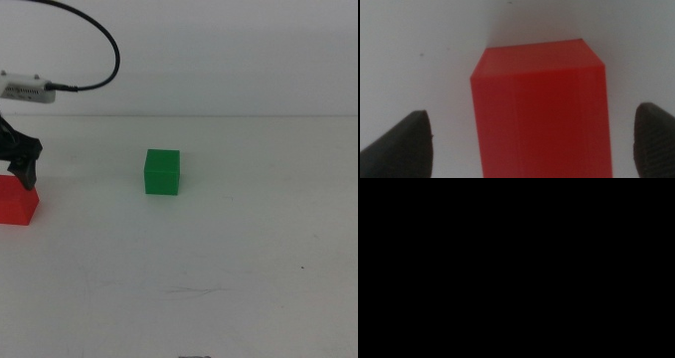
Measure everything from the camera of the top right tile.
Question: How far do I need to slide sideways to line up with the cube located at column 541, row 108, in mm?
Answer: About 3mm to the right.

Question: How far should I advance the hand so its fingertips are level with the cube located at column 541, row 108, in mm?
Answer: Estimated 15mm.

